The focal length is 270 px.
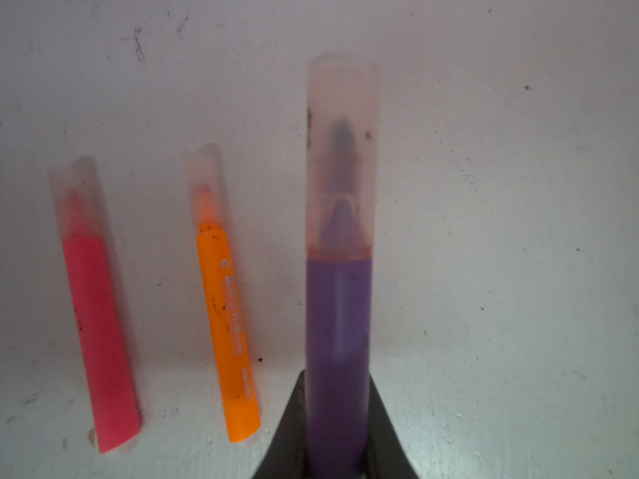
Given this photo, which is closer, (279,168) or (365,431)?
(365,431)

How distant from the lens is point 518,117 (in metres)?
0.16

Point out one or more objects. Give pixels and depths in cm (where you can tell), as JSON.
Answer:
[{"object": "purple pen", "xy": [338, 315]}, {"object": "capped orange pen", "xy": [232, 344], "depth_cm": 13.3}, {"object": "capped pink pen", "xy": [99, 331], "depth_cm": 13.5}]

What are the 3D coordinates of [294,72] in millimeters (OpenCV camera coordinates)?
(-15, -96, 163)

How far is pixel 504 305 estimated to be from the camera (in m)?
0.15

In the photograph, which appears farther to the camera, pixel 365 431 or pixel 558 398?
pixel 558 398

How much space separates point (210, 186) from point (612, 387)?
251 mm

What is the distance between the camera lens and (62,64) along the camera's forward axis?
161mm

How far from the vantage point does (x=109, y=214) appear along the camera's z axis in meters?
0.15

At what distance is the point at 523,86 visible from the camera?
0.17 meters

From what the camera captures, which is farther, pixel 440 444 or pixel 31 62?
pixel 31 62

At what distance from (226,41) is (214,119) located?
0.05 m

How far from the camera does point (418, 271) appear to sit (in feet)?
0.49

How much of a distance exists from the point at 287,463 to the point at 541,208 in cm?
18.3

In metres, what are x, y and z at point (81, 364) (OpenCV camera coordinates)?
(-0.119, 0.059, 0.142)

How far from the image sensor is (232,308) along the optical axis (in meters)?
0.14

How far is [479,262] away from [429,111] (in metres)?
0.09

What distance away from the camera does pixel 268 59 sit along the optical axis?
0.539ft
